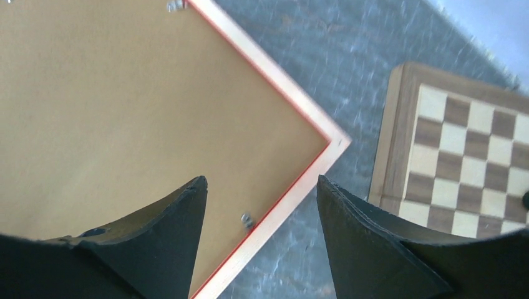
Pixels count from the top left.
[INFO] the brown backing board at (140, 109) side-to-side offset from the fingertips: 11.1 centimetres left
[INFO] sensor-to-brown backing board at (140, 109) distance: 24.6 centimetres
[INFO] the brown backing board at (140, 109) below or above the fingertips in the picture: above
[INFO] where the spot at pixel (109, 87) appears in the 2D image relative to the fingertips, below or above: above
